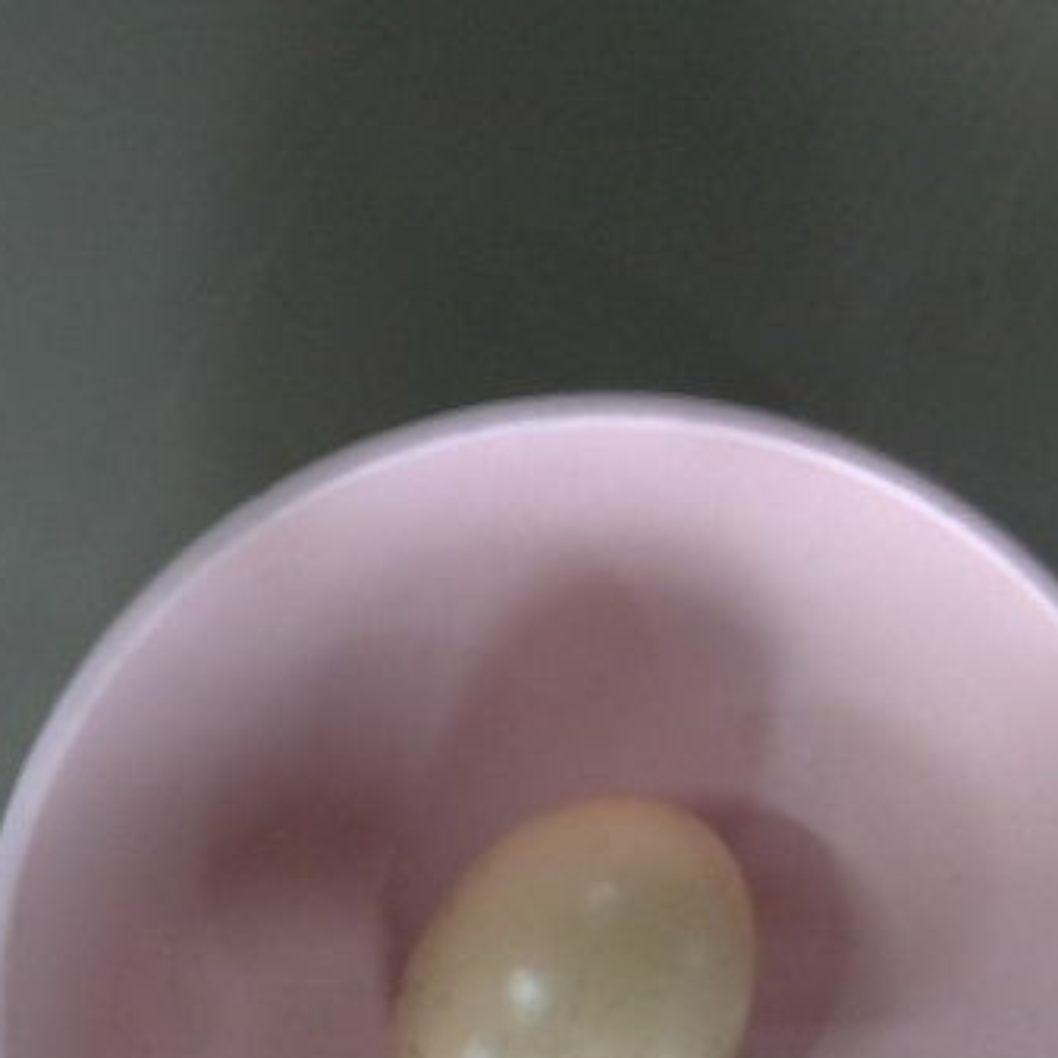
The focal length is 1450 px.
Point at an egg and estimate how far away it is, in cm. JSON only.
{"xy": [572, 1003], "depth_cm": 17.8}
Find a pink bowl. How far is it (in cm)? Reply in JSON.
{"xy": [510, 610], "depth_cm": 18.5}
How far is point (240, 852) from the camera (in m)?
0.187
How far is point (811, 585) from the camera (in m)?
0.172
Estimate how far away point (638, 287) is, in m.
0.199
